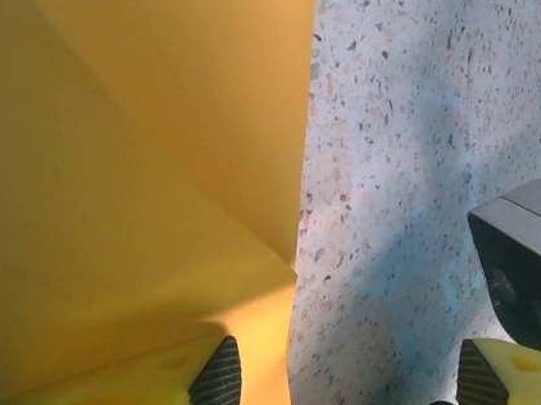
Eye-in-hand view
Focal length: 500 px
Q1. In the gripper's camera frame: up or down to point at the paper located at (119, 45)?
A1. up

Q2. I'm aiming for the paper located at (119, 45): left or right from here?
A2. left

